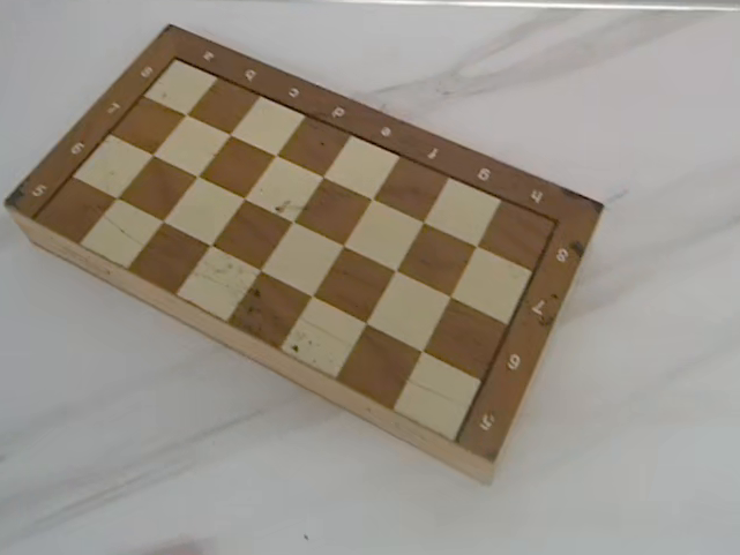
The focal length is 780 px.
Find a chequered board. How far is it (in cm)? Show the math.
Position in the image: (348, 245)
Edges: (92, 109), (542, 343)
Apparent size = sqrt((542 - 92)^2 + (343 - 109)^2) = 507 px
Real size ≈ 23.3 cm
Depth = focal length * real size / apparent size = 780 * 23.3 / 507 = 35.8 cm
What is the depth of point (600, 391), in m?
0.328
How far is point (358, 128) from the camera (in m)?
0.365
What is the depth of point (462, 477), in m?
0.309
